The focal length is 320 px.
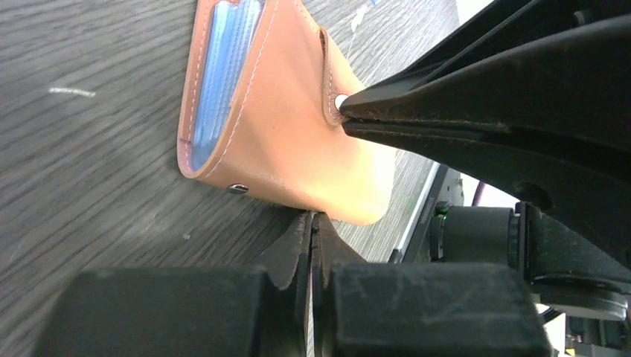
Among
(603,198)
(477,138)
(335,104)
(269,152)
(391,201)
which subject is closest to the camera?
(603,198)

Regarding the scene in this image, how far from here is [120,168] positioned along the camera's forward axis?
9.0 centimetres

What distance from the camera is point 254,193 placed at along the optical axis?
11.4 centimetres

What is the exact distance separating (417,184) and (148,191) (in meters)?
0.23

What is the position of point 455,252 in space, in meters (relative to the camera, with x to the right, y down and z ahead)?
(0.116, 0.059, 0.264)

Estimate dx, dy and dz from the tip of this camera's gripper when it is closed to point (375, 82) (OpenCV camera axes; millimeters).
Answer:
(43, -85, 69)

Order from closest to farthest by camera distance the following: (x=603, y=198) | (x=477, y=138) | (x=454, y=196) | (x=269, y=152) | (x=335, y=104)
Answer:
1. (x=603, y=198)
2. (x=477, y=138)
3. (x=269, y=152)
4. (x=335, y=104)
5. (x=454, y=196)

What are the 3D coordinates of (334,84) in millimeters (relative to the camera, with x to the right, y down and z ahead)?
(8, -42, 140)

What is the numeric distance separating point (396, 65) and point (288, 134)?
168 mm

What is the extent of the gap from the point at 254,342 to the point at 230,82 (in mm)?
90

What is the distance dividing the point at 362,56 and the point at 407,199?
119 mm

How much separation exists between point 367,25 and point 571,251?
0.644 feet

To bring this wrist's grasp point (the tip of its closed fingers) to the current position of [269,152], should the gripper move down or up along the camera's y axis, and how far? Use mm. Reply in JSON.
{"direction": "up", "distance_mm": 28}

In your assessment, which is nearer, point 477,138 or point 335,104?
point 477,138

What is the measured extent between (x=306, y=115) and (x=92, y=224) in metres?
0.08

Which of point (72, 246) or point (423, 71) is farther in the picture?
point (423, 71)

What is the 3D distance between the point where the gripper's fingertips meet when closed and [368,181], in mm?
35

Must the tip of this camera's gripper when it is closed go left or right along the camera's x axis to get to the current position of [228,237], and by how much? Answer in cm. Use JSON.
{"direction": "left", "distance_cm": 3.0}

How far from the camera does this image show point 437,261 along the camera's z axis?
0.28 metres

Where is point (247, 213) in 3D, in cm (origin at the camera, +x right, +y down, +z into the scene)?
(-2.7, 1.3, 12.7)

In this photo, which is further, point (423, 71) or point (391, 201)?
point (391, 201)

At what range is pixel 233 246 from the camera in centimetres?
12.1

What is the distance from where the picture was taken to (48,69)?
3.06 inches

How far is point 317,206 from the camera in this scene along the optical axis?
136mm

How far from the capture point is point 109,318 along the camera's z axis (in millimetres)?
31

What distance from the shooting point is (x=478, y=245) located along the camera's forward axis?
0.25 m

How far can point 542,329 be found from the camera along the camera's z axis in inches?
1.23
